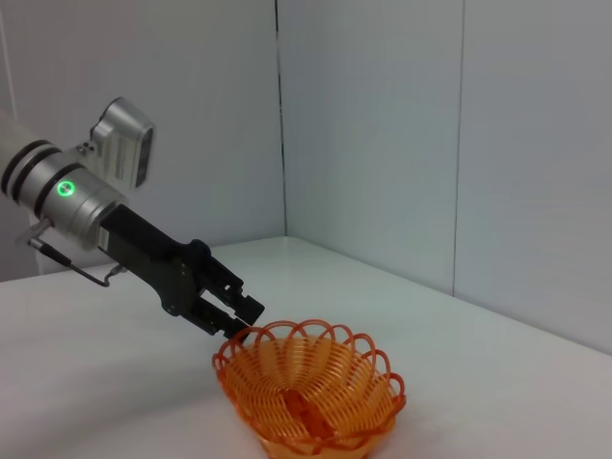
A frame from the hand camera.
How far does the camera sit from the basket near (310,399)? Approximately 447 mm.
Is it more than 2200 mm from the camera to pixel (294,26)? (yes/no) No.
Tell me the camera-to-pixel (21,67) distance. Approximately 787 mm.
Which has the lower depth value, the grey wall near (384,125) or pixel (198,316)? Pixel (198,316).
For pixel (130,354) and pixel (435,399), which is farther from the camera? Pixel (130,354).
